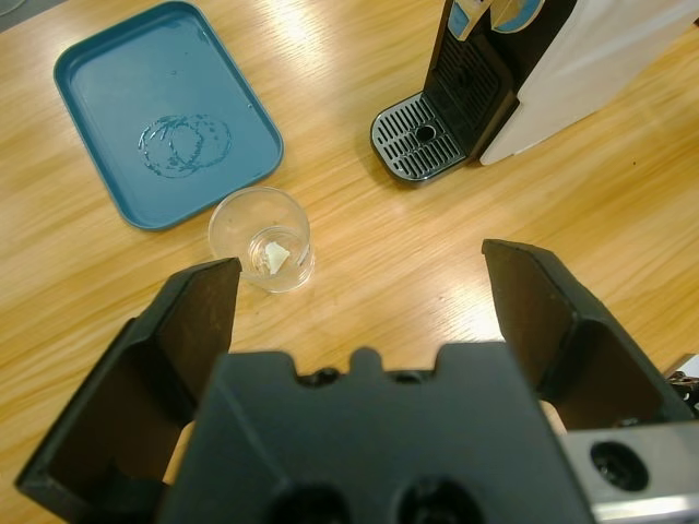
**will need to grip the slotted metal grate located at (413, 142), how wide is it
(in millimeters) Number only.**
73

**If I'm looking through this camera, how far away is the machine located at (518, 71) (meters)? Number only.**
0.220

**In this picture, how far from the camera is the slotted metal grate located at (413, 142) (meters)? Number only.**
0.320

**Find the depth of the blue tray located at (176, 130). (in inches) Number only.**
13.1

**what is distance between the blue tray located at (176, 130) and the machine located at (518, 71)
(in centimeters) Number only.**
31.6

